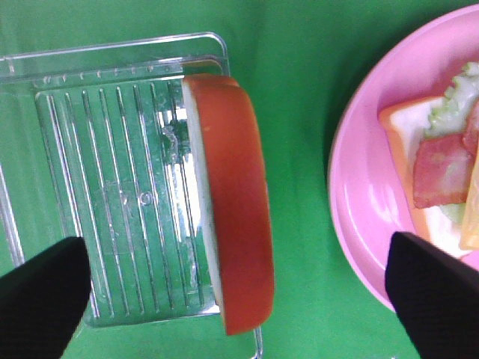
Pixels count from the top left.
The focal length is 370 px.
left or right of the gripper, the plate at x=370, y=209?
right
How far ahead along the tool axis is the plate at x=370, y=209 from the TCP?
about 12.2 centimetres
